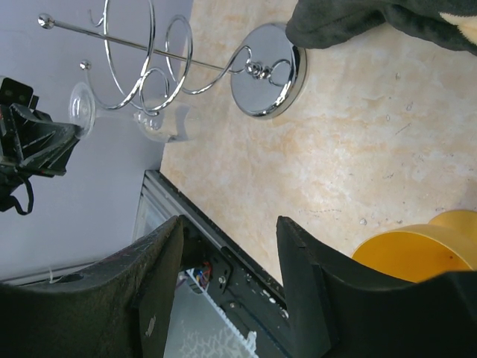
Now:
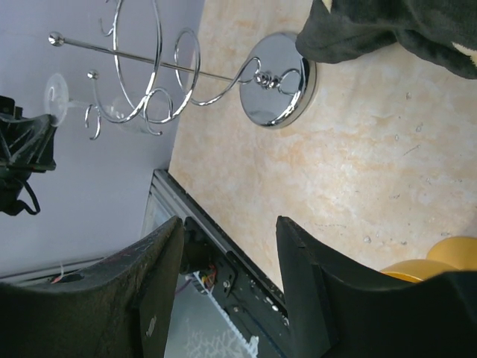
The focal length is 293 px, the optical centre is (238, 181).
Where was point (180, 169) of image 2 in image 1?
[172, 168]
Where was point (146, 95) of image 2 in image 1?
[141, 76]
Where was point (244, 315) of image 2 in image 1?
[241, 311]
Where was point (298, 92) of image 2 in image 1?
[288, 82]
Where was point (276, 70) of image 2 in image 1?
[267, 61]
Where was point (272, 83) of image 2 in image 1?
[263, 73]
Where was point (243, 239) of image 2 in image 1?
[238, 232]
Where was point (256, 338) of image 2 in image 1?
[254, 333]
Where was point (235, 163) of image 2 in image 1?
[228, 157]
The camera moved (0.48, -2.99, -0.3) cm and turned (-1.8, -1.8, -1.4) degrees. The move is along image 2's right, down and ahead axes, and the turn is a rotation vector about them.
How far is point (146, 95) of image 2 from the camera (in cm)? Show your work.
Same point in image 1: (141, 76)
Lens distortion: small
Without the rotation = (141, 76) rotated by (1.8, 1.8, 1.4) degrees = (153, 64)
Shift in y = 64 - 95 = -31 px
Pixels from centre = 64 - 181 = -117 px
Depth = (focal length * move down - pixels from centre * move ahead) / shift = (293 * (-2.99) - (-117) * (-0.3)) / (-31) = (-876.07 - 35.1) / (-31) = -911.17 / (-31) = 29.4 cm
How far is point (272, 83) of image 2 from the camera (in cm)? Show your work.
Same point in image 1: (263, 73)
Lens distortion: small
Without the rotation = (263, 73) rotated by (1.8, 1.8, 1.4) degrees = (275, 63)
Shift in y = 63 - 83 = -20 px
Pixels from centre = 63 - 181 = -118 px
Depth = (focal length * move down - pixels from centre * move ahead) / shift = (293 * (-2.99) - (-118) * (-0.3)) / (-20) = (-876.07 - 35.4) / (-20) = -911.47 / (-20) = 45.6 cm
